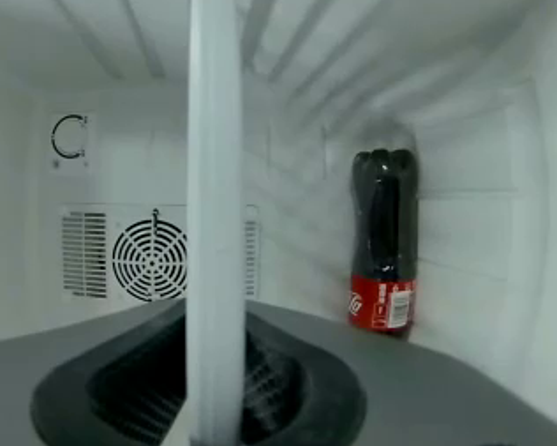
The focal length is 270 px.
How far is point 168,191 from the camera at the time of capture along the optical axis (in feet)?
0.736

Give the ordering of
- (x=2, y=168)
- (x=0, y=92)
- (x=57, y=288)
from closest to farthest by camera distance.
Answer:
(x=0, y=92) → (x=2, y=168) → (x=57, y=288)

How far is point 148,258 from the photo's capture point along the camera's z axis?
8.85 inches

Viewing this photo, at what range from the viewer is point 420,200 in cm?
25.3

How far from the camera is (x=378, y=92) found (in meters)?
0.240

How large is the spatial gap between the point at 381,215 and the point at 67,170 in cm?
29.6

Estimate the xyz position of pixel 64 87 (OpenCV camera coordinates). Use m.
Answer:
(-0.190, -0.120, 0.168)

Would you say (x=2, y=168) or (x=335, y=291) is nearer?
(x=2, y=168)

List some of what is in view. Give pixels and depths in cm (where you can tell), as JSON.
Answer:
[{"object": "round fan vent", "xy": [154, 252], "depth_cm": 22.6}, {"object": "dark cola bottle", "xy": [383, 242], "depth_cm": 24.5}, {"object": "white wire shelf", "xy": [210, 73]}]

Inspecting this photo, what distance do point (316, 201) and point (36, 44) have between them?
0.273m

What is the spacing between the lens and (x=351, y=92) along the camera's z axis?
237 millimetres

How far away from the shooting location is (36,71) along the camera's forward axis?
0.130 metres

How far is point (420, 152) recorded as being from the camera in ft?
0.810

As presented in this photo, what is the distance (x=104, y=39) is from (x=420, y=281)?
32.9 cm

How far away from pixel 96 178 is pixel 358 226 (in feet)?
0.838

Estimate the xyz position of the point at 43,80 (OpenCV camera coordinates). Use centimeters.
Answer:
(-19.8, -11.9, 14.8)

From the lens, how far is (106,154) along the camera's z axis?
0.205 meters
